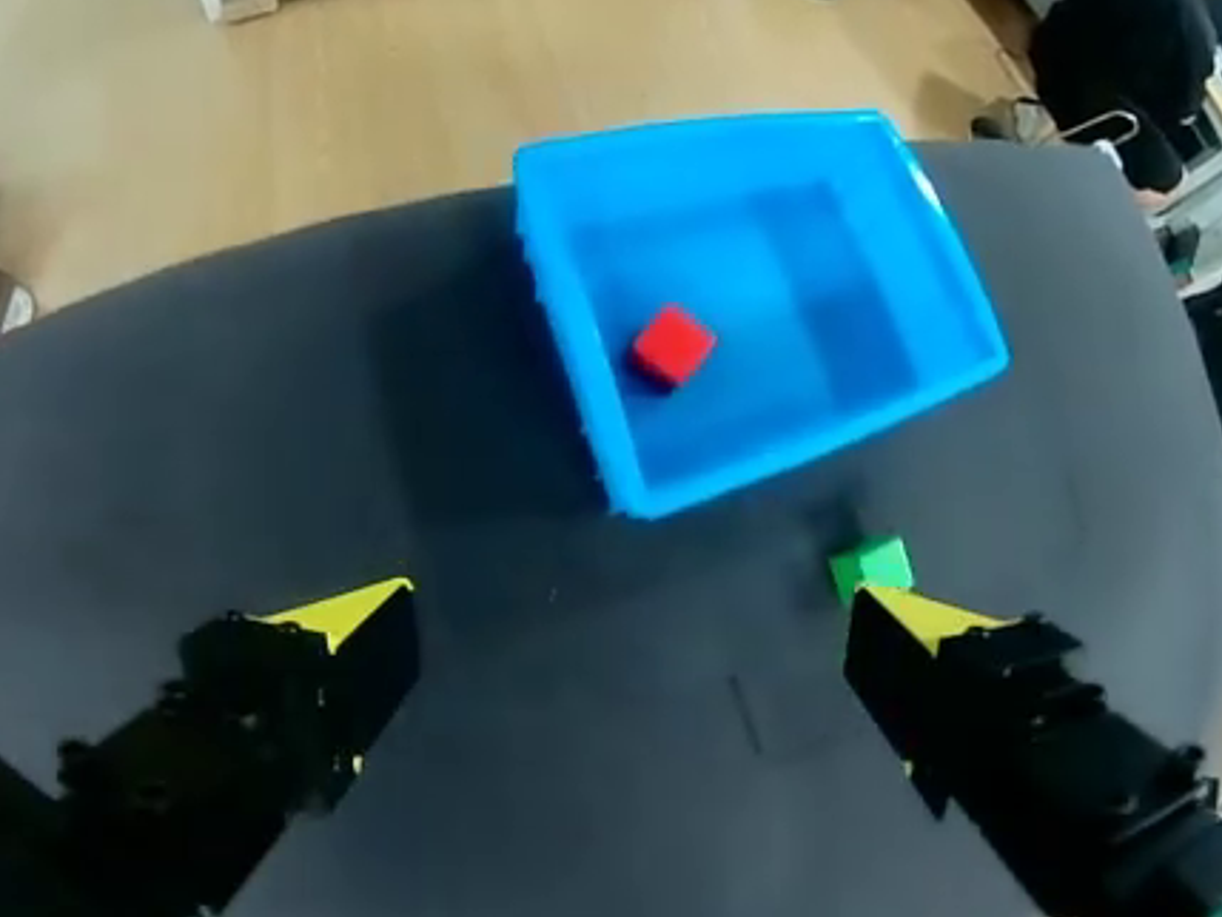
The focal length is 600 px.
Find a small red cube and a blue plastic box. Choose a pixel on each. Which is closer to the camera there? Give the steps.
Small red cube: pixel (670, 351), depth ≈ 27.5 cm
Blue plastic box: pixel (796, 229), depth ≈ 35.2 cm
Compare the depths: 27.5 < 35.2
Answer: small red cube
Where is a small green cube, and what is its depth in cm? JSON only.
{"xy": [878, 559], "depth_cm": 27.5}
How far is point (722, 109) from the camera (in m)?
1.334
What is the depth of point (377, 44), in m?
1.182
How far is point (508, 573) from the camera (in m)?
0.265
